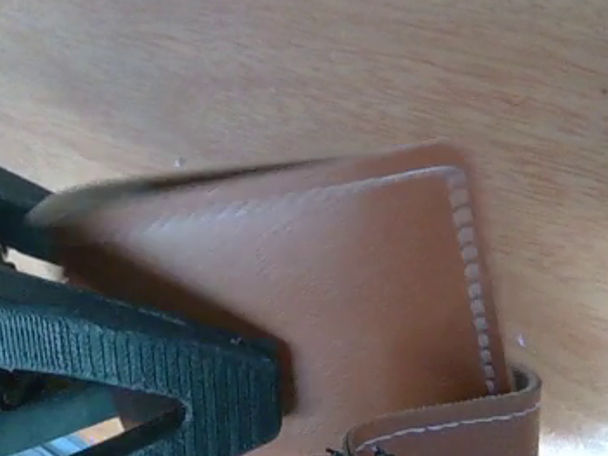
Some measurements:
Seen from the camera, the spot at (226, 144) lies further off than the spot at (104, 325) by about 5.3in.
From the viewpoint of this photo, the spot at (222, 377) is 4.2in away.
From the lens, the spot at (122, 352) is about 3.9in away.
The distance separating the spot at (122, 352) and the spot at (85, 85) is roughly 7.5in.
